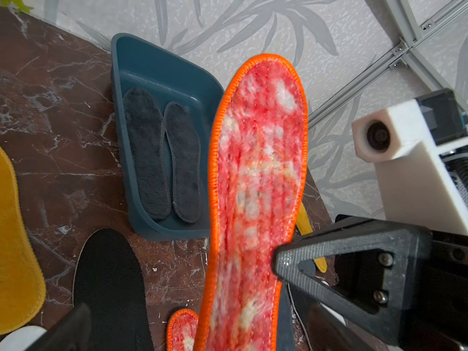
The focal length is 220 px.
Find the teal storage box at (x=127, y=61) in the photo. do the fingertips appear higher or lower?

lower

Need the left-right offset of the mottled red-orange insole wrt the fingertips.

right: 3.4 centimetres

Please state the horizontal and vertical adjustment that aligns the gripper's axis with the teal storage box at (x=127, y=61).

left: 13.7 centimetres and up: 11.0 centimetres

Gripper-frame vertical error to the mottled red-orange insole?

up: 2.2 centimetres

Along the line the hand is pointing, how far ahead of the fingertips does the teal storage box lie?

40.2 centimetres

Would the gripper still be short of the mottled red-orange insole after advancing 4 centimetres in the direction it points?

yes

